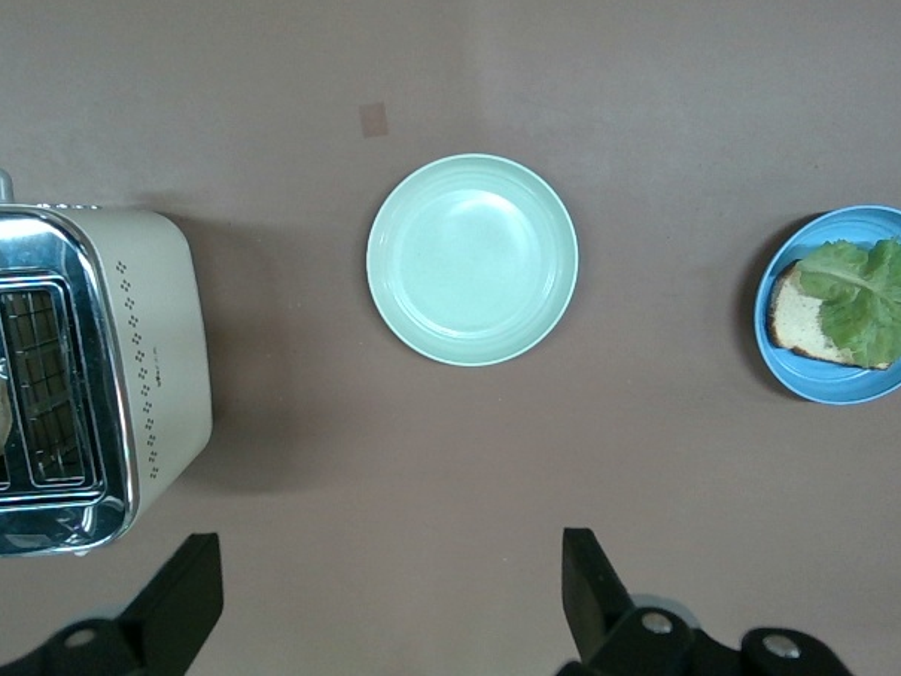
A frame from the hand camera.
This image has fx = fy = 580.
Is the pixel column number of the toaster higher than that of the image's centre column?

No

Sideways bump of the toaster with the gripper: trailing edge is left or right, camera view?

Right

